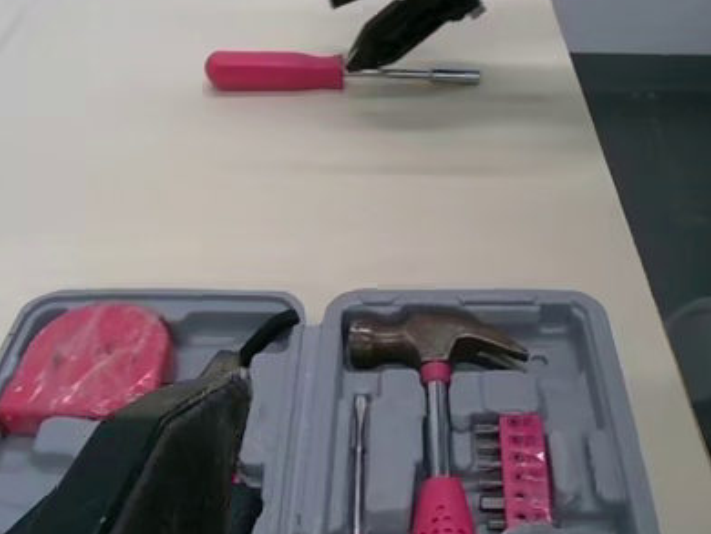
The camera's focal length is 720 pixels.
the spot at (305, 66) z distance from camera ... 447 mm
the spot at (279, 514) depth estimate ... 239 mm
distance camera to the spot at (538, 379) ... 283 mm
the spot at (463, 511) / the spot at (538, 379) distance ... 72 mm
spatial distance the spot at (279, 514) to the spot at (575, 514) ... 101 mm
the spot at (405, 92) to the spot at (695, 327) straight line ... 224 mm
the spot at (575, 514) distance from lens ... 238 mm
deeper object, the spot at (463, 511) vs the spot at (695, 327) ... The spot at (695, 327)
